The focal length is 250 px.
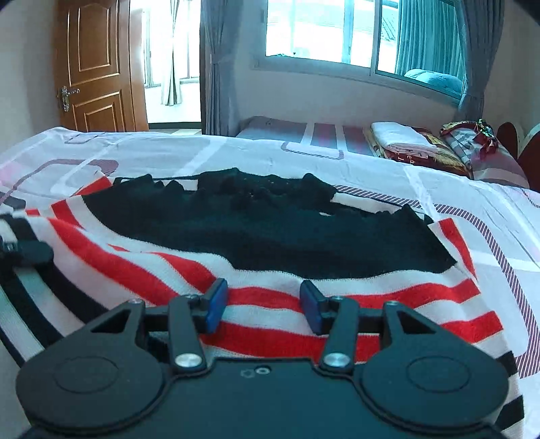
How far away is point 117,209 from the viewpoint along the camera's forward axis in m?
0.224

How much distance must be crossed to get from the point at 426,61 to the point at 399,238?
11.211 feet

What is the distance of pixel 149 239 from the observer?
199mm

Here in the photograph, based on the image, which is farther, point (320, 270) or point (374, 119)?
point (374, 119)

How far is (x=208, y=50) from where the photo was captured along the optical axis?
142.6 centimetres

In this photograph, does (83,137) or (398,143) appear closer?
(83,137)

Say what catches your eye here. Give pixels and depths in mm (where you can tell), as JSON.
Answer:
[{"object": "bed", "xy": [422, 189], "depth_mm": 334}, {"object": "hem", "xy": [304, 324]}]

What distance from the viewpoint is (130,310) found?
8.0 centimetres

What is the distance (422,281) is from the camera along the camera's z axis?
15.6cm

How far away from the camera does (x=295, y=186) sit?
29.6 centimetres

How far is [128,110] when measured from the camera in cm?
182.0

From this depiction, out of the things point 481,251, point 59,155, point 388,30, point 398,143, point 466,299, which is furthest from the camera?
point 388,30

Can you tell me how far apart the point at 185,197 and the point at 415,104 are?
6.306 feet

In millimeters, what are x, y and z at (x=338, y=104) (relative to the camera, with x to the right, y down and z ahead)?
(524, -914, 1609)

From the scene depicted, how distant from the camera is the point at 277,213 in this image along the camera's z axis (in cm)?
25.0

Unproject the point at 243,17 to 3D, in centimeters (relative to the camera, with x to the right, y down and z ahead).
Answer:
(-16.6, -153.4, 131.5)

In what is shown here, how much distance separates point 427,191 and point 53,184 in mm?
614

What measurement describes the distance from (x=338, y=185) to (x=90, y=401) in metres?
0.331
